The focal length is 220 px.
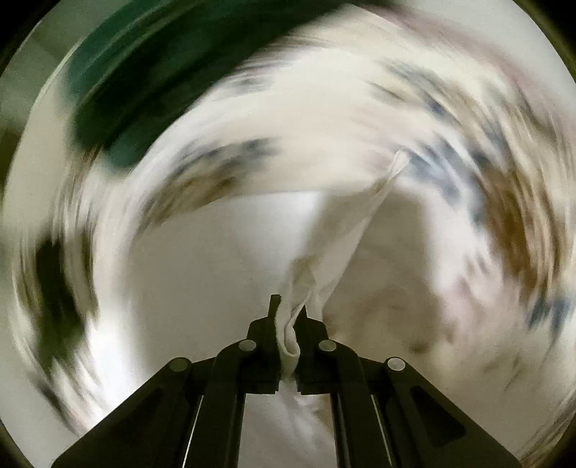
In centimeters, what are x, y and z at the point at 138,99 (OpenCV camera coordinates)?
(-15.4, -14.9, 15.4)

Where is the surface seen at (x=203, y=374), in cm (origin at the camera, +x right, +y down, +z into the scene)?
(-3.0, 4.6, 6.6)

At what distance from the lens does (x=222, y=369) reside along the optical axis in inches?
2.51

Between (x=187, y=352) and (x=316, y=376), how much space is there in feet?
0.340

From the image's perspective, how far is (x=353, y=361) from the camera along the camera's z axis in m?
0.068

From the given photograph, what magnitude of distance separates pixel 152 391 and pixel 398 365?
0.273 ft

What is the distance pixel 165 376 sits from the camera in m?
0.058

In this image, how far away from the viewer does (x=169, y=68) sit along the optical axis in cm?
14.5

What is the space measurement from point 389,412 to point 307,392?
0.029 m

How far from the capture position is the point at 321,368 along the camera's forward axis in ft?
0.233

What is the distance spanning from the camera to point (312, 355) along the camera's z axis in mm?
75

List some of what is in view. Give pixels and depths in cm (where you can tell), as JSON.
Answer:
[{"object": "dark green blanket", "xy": [136, 90], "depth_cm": 14.5}, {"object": "white T-shirt", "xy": [338, 248]}]

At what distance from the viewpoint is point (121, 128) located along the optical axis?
6.69 inches

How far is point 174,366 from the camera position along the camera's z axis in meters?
0.063
